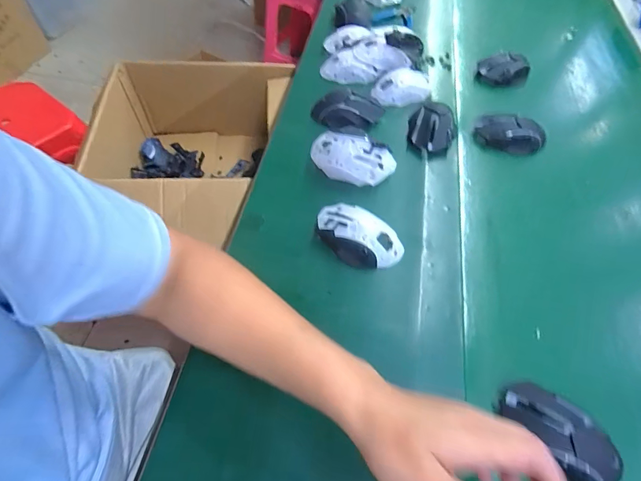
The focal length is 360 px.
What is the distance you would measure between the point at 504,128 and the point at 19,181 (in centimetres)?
60.9

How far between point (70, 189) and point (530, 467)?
358 millimetres

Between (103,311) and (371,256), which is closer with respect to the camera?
(103,311)

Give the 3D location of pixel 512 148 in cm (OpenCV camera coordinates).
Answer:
(32.0, -15.2, 59.2)

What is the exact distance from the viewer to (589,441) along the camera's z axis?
12.86 inches

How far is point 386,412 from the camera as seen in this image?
0.258 meters

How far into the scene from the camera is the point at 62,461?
28.5 cm

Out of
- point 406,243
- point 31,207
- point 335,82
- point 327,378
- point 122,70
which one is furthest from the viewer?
point 122,70

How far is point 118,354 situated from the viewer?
18.12 inches

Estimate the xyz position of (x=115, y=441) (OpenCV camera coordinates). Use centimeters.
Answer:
(-21.4, 21.1, 38.0)

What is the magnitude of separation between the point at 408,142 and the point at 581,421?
0.426 meters

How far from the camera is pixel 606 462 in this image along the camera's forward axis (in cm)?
32.3

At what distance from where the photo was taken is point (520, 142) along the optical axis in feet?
1.873

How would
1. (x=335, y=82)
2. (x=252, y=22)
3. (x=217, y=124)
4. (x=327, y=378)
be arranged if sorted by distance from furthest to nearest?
(x=252, y=22)
(x=217, y=124)
(x=335, y=82)
(x=327, y=378)

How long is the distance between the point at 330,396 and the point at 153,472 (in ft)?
0.691

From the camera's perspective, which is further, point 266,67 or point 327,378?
point 266,67

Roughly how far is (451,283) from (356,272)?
0.118m

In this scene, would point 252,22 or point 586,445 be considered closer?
point 586,445

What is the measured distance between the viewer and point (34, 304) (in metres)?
0.230

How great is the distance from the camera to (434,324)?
414mm

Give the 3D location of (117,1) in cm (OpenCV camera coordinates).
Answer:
(-103.7, -122.6, 188.8)

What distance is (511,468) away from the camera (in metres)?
0.235

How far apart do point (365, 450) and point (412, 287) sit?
0.227m
